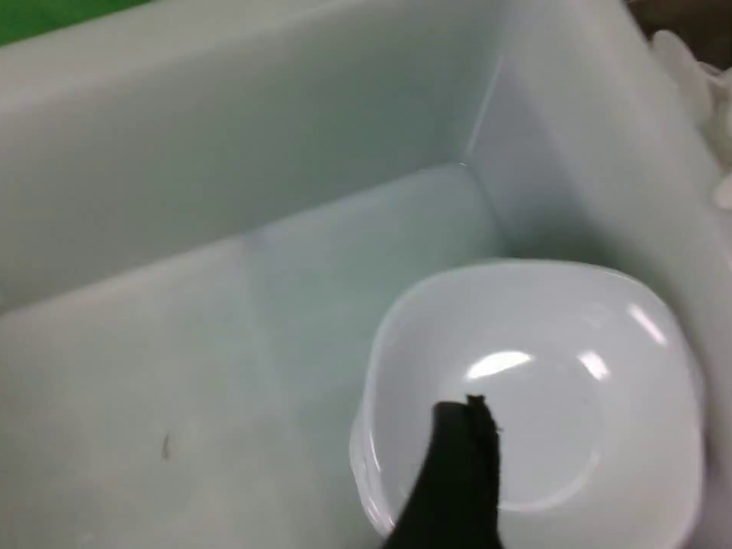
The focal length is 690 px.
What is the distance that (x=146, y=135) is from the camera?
1.101 feet

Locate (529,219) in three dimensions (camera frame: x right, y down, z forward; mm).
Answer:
(89, -30, 371)

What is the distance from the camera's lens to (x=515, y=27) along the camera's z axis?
1.046 feet

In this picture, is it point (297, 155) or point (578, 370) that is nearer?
point (578, 370)

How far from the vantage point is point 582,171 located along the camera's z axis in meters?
0.308

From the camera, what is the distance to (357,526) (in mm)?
368

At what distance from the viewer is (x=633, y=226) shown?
288 mm

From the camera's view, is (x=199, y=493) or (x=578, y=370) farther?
(x=199, y=493)

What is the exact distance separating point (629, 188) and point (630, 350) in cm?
6.7

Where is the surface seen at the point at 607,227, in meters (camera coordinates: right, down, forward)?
(0.108, -0.021, 0.304)

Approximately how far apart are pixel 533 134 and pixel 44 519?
0.325 meters

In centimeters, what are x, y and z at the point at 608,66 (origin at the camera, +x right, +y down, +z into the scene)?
(10.2, -8.8, 28.9)

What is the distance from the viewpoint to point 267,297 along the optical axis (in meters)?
0.412

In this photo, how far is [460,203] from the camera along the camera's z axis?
425mm

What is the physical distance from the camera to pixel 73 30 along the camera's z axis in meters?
0.301

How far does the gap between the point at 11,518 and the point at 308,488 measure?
15.8cm

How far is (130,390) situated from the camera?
0.397 meters

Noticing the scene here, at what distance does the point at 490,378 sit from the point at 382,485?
65mm

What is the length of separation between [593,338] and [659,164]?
0.076 m

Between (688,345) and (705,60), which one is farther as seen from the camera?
(705,60)

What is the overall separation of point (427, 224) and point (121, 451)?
21.8 centimetres
